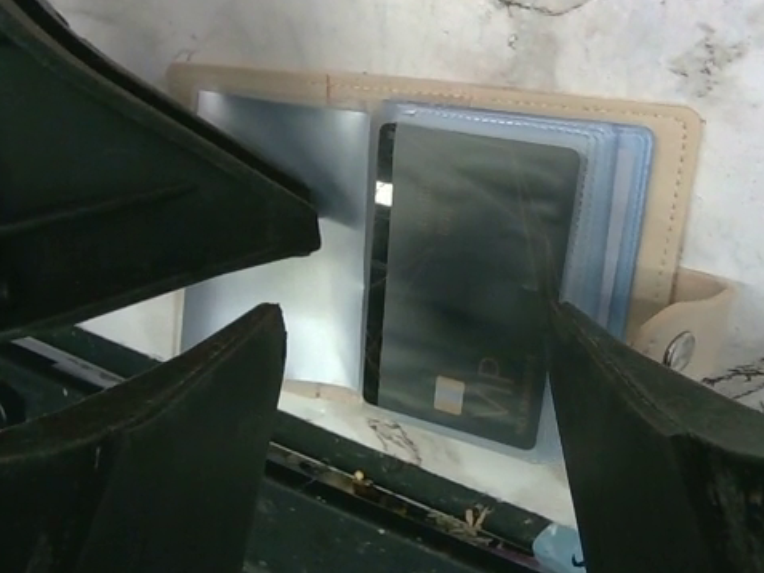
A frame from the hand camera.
- How wide is the black card from the gripper's point of view? Roughly is fine.
- Probably around 5 cm.
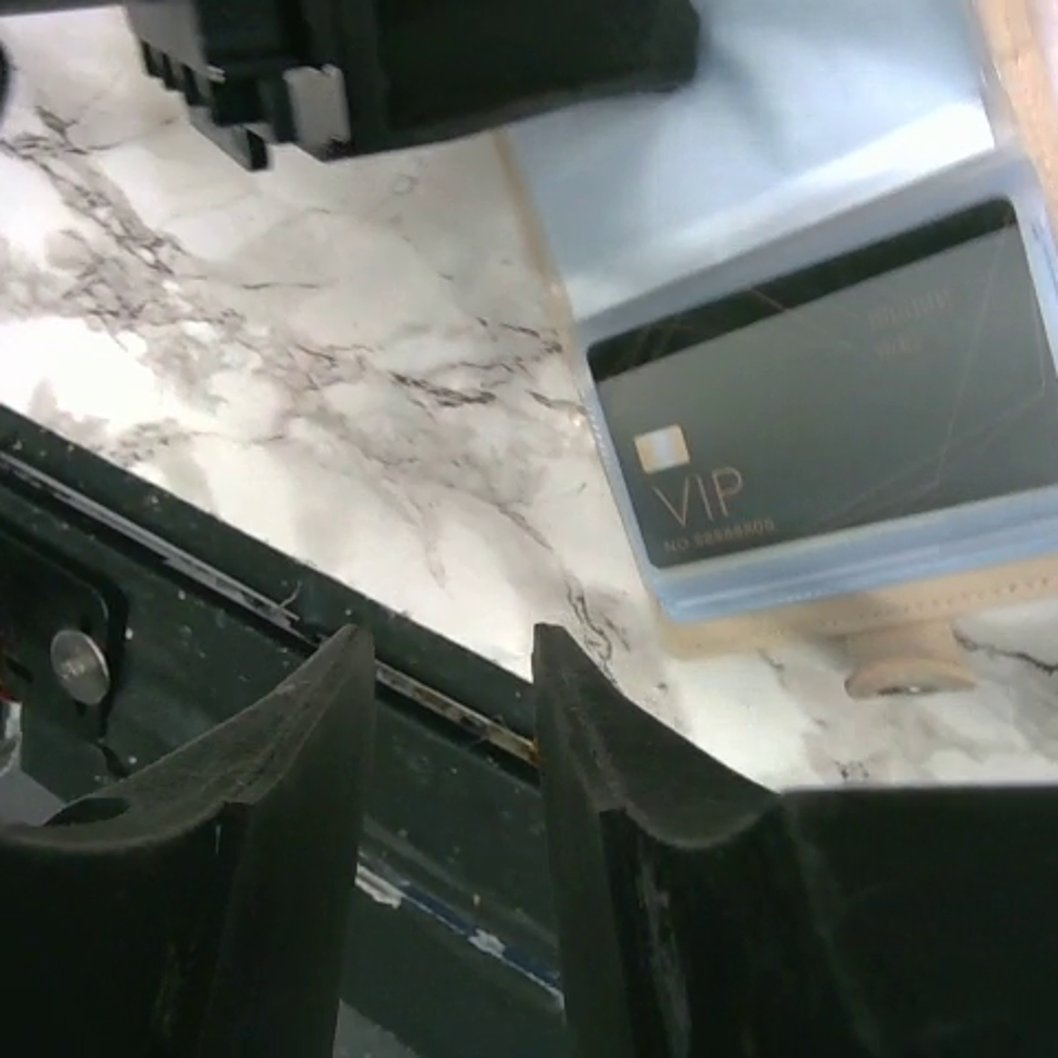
- How wide is the black credit card from the gripper's point of view? Roughly is fine.
- Probably around 6 cm.
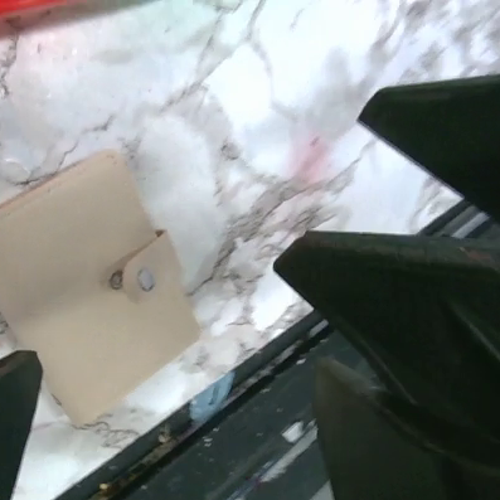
- How wide is the tan card holder from the gripper's point of view? Roughly is fine.
- Probably around 8 cm.
